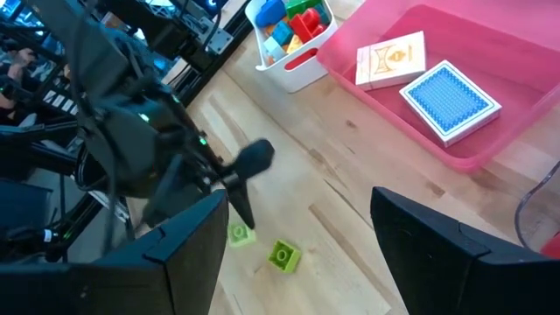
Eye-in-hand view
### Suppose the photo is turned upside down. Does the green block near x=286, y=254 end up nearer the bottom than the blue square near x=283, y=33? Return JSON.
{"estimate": "no"}

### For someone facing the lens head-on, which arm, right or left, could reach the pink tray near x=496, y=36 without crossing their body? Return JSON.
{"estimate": "left"}

